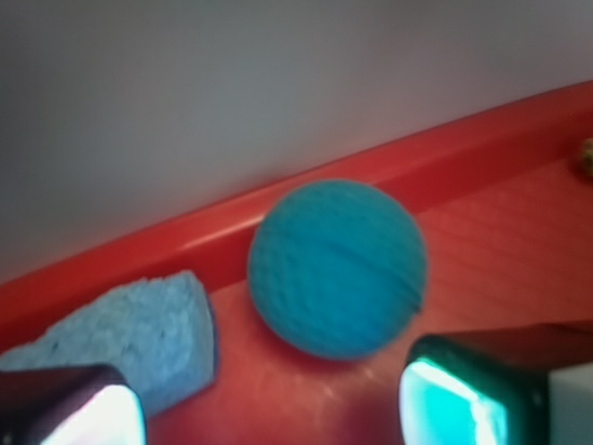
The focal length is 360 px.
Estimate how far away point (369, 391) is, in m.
0.09
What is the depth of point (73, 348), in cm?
8.1
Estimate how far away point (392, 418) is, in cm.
9.0
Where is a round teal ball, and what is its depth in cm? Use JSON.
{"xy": [338, 269], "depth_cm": 7.0}
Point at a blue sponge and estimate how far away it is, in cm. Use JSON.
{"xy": [132, 334], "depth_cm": 8.1}
